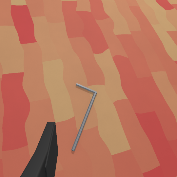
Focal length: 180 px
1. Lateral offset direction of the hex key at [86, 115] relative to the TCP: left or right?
Left.
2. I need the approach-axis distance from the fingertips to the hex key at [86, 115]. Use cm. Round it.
8 centimeters.
